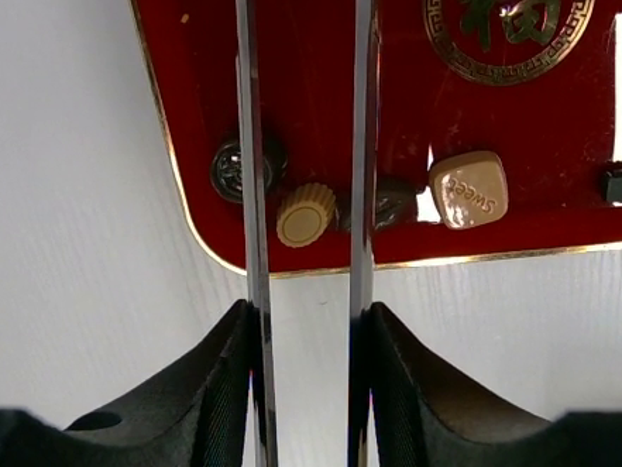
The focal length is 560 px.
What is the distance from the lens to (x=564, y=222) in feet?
0.656

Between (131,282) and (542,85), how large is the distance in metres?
0.183

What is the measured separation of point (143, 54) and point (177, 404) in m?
0.140

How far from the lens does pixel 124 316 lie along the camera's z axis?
25.2 centimetres

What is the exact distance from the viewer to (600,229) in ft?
0.636

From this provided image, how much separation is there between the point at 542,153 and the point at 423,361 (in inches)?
5.02

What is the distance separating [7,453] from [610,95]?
0.205 meters

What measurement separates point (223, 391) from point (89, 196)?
166 millimetres

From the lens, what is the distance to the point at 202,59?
202 mm

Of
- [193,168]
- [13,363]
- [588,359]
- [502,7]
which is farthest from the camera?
[13,363]

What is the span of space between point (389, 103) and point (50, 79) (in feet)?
0.423

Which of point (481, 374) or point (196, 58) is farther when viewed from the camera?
point (481, 374)

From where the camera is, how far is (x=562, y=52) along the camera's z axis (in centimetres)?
18.5

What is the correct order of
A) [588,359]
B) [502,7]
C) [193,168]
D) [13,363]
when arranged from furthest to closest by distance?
[13,363]
[588,359]
[193,168]
[502,7]

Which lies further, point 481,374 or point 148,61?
point 481,374

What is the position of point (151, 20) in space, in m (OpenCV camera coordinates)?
(-0.053, -0.070, 0.185)

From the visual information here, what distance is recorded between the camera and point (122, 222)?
233mm

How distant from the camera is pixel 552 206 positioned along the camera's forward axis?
20.5 cm

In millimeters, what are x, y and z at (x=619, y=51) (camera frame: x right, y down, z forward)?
(103, -61, 182)

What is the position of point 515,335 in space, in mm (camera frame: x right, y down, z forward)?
(86, 43, 230)

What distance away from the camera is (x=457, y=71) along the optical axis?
19.2 cm

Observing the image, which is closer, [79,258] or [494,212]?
[494,212]

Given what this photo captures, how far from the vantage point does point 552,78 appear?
188mm
